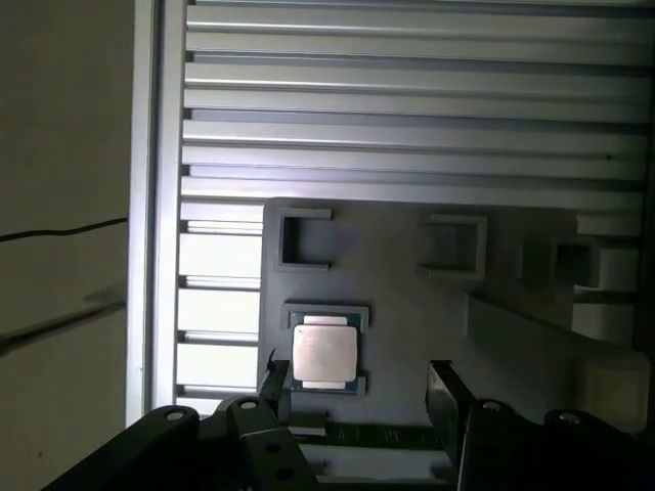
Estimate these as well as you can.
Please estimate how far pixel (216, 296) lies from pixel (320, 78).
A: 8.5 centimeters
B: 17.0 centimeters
B
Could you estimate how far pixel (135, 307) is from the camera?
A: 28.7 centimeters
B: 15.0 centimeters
A
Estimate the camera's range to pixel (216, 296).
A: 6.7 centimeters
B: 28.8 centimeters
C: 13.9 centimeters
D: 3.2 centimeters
B
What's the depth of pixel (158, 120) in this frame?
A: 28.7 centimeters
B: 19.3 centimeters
A
